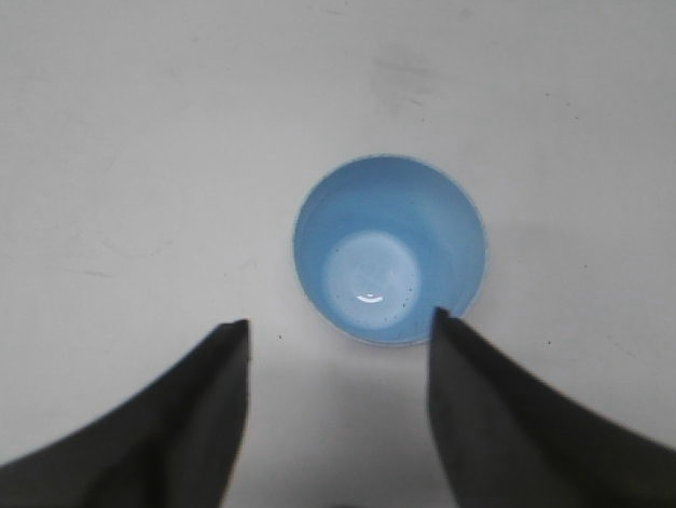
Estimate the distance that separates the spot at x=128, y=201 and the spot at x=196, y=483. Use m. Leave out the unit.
0.227
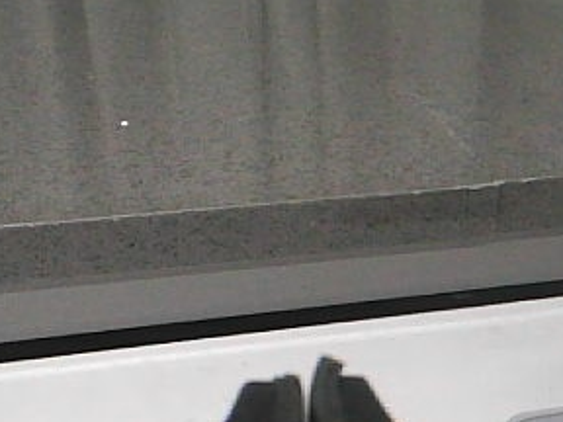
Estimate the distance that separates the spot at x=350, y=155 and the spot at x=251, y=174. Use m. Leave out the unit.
0.076
